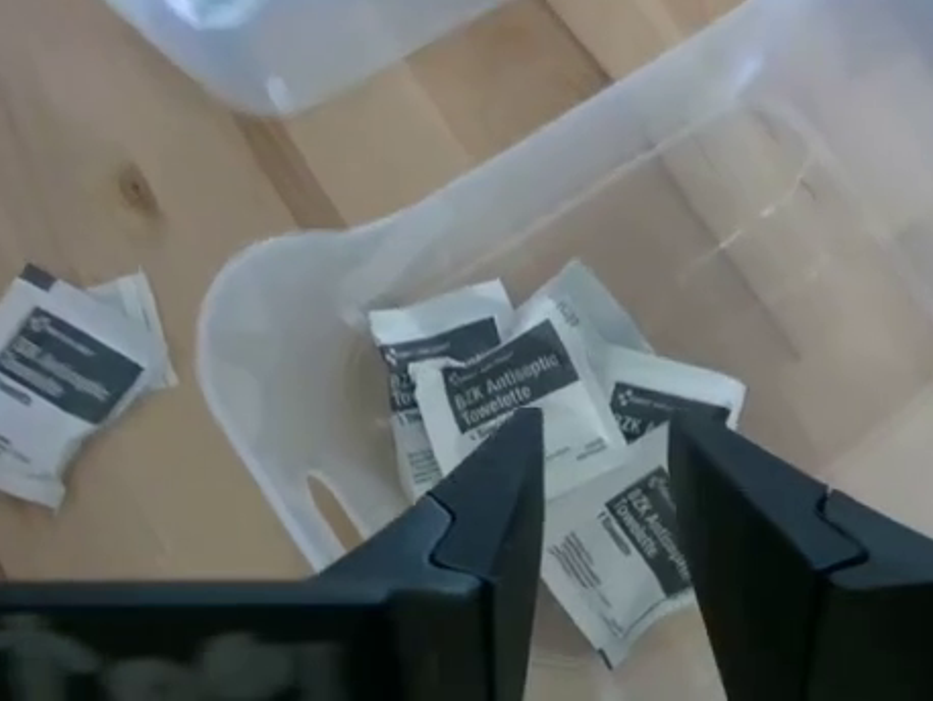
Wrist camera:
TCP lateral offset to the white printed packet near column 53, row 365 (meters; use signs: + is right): -0.153
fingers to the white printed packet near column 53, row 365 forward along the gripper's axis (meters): 0.074
